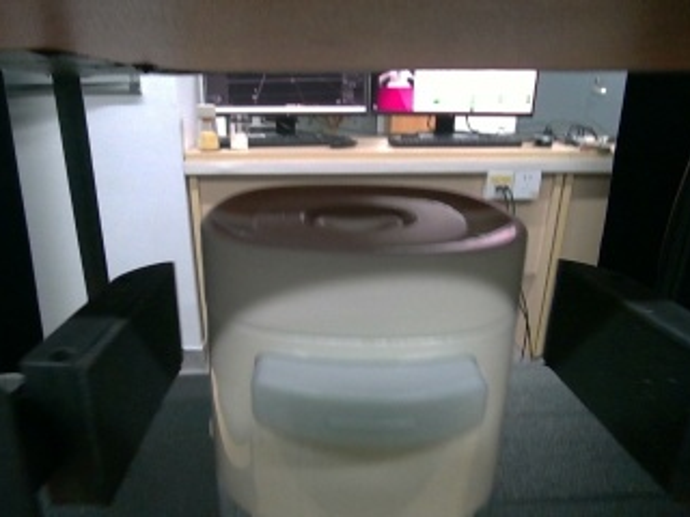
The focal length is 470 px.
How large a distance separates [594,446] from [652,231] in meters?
1.094

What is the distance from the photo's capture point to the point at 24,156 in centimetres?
131.2

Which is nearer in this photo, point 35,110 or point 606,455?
point 606,455

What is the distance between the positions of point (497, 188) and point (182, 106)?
102.3cm

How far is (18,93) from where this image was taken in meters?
1.261

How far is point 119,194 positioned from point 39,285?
401mm

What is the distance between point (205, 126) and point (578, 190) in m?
1.236

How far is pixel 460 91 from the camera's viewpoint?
1.817 m

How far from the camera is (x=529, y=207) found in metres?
1.604

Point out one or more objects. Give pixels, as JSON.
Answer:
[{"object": "cream jar", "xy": [359, 356]}, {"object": "brown lid", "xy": [363, 220]}]

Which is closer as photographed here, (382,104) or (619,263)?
(619,263)

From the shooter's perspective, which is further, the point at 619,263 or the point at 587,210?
the point at 587,210

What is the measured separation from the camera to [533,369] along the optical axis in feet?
1.891

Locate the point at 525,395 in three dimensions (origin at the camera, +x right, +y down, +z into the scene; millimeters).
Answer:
(194, 149, 521)

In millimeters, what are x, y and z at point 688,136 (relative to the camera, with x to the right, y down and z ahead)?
(853, -303, 1219)

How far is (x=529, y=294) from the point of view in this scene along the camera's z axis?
67.41 inches

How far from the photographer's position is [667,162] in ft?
4.148

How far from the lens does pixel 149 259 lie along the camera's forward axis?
4.805 ft
